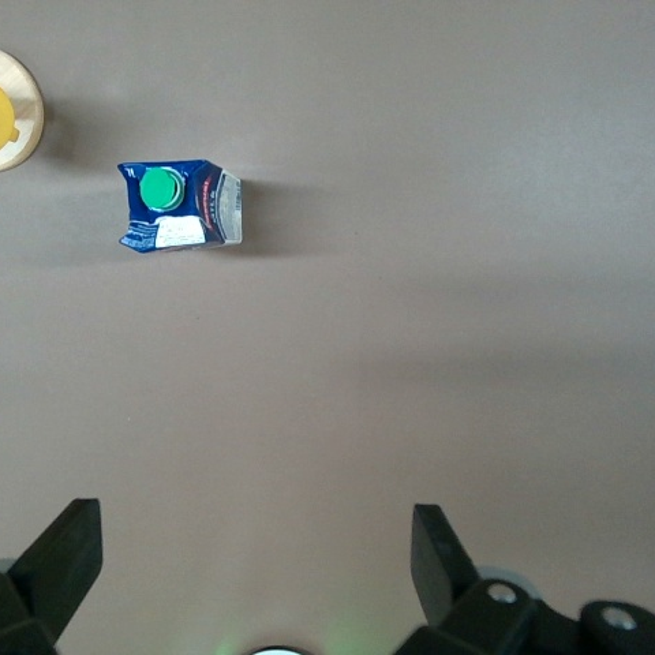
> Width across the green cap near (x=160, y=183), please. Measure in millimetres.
32 mm
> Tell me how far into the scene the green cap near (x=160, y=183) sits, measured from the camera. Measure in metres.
0.397 m
